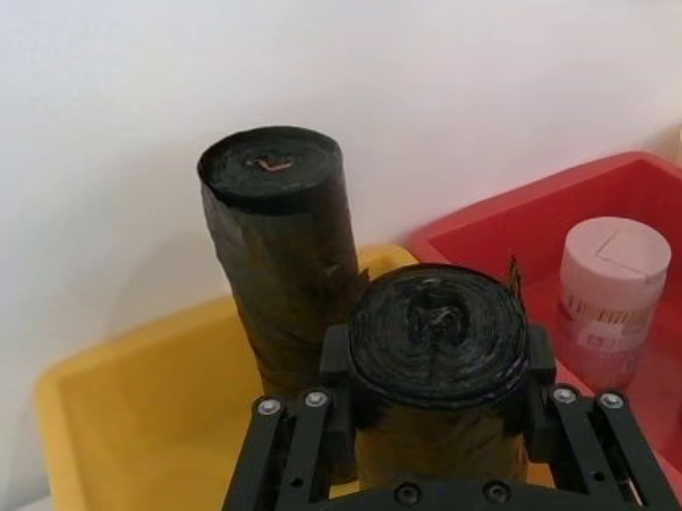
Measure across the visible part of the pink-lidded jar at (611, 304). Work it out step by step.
Actual size: about 4.6 cm
Edges: (560, 293), (653, 314)
Size in pixels = sqrt((653 - 560)^2 + (314 - 293)^2) = 95 px
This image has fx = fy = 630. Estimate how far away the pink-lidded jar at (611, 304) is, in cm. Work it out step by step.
Distance = focal length * actual size / size in pixels = 630 * 4.6 / 95 = 30.5 cm
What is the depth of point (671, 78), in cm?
40.2
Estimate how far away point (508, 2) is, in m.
0.298
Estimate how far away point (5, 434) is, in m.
0.276
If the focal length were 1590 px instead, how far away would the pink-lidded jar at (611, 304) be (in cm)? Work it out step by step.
Distance = focal length * actual size / size in pixels = 1590 * 4.6 / 95 = 77.0 cm
